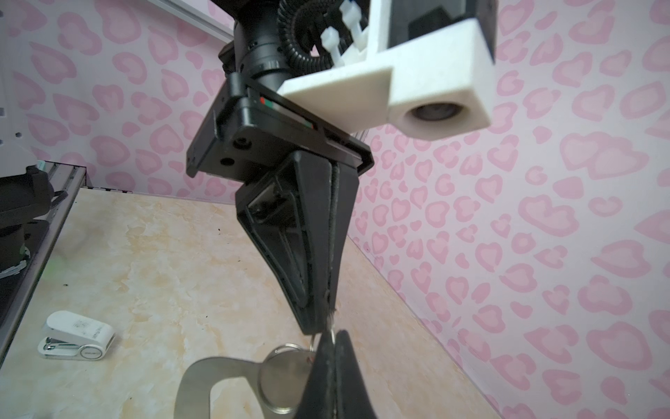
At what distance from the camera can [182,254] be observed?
1.556 feet

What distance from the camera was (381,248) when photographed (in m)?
0.80

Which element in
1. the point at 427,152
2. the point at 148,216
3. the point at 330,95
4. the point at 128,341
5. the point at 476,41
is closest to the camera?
the point at 476,41

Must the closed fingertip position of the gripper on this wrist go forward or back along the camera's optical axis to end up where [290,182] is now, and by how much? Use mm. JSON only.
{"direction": "forward", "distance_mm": 20}

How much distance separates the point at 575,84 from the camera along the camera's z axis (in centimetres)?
47.9

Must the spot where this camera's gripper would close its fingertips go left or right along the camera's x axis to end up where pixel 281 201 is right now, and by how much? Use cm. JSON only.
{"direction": "left", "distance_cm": 2.7}

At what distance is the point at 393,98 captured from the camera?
83 mm

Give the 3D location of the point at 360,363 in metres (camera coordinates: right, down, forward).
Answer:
(0.053, 0.271, 0.444)

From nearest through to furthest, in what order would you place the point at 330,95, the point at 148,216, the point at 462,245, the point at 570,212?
the point at 330,95, the point at 570,212, the point at 148,216, the point at 462,245

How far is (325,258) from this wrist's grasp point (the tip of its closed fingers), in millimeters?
35

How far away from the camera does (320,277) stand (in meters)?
0.11

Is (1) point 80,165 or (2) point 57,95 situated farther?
(1) point 80,165

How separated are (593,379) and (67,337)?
0.80 m

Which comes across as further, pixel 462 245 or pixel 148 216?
pixel 462 245

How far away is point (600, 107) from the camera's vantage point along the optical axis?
1.473 ft

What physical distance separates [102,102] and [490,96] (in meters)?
0.74

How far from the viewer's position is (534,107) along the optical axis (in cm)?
52.7

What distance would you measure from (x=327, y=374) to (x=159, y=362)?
14.26 inches

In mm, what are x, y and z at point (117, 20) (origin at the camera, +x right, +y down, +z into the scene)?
(-439, -364, 477)

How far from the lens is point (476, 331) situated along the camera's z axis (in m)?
0.56

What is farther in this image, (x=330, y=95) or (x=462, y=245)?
(x=462, y=245)

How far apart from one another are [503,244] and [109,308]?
0.75 meters

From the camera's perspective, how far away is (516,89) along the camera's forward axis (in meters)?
0.56

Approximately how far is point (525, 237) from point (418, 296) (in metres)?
0.30

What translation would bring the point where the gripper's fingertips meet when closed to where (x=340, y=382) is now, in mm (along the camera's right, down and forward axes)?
(3, -4, -27)

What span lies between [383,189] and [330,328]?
739 mm

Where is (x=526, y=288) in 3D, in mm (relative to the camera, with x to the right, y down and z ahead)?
(416, 157, 502)
